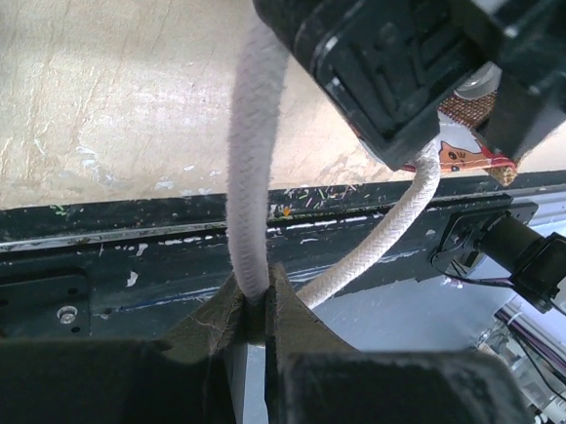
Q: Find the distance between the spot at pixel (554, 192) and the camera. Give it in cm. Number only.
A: 59.7
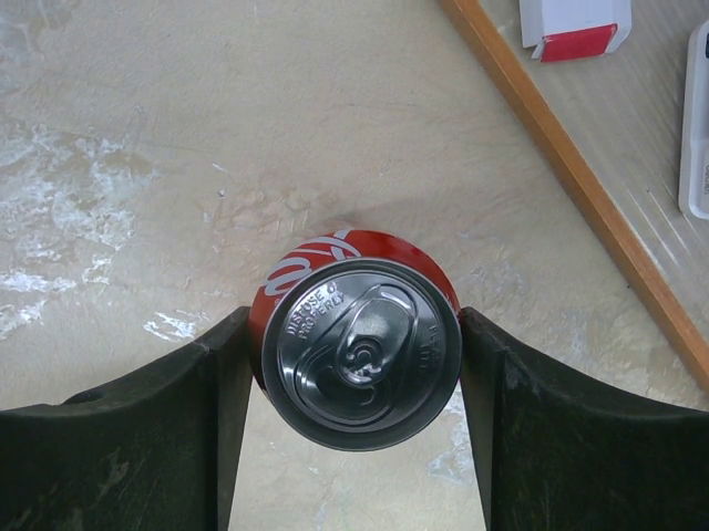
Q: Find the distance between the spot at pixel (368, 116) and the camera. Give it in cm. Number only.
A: 22.3
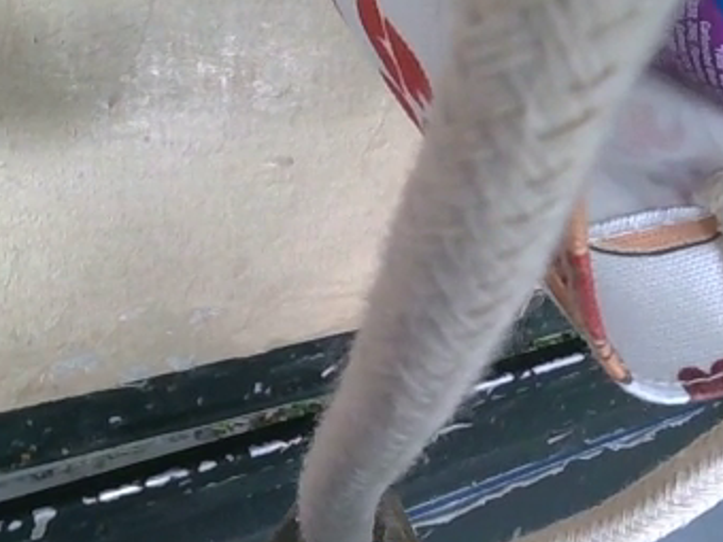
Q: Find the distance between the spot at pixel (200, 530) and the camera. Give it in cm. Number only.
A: 28.0
